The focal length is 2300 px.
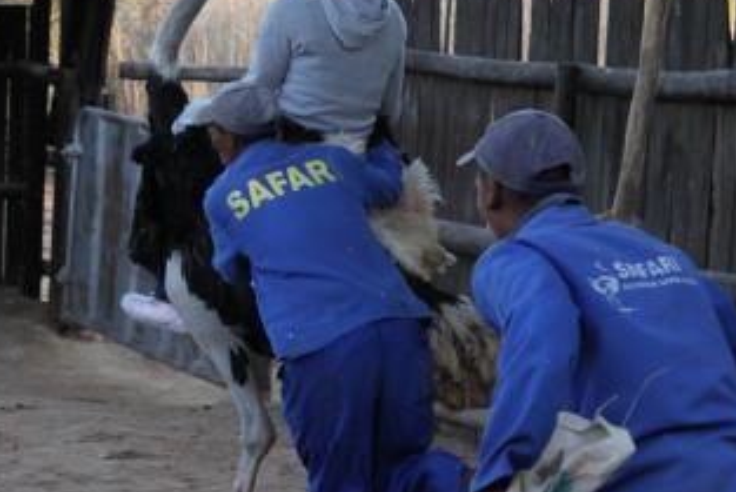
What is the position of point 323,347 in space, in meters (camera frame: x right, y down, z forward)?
(-0.11, 0.24, 5.52)

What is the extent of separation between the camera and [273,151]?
19.0 feet

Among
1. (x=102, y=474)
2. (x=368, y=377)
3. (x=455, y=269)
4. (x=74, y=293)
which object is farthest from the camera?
(x=74, y=293)

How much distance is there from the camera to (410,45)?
9786mm

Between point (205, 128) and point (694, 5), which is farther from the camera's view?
point (694, 5)

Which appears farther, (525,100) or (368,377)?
(525,100)

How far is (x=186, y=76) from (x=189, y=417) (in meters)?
3.05

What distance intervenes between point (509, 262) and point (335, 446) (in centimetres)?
169

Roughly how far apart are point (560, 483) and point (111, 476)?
4.23m

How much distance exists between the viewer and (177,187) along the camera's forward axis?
654cm

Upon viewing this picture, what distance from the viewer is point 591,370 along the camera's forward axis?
3.87 meters

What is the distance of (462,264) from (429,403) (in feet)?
12.3

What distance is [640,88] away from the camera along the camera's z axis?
7646 mm

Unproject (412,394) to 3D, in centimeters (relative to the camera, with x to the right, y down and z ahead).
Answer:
(11, 36, 559)

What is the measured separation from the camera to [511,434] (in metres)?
3.74

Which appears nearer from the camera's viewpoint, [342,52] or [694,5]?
[342,52]

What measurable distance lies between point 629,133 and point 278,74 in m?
1.87

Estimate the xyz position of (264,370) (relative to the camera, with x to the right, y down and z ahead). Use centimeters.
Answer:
(-32, 38, 702)

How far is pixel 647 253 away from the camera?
13.1ft

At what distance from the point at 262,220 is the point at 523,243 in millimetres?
1815

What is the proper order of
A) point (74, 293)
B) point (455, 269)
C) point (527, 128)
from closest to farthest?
1. point (527, 128)
2. point (455, 269)
3. point (74, 293)

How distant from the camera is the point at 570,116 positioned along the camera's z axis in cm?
853

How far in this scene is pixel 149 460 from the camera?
8.16 meters
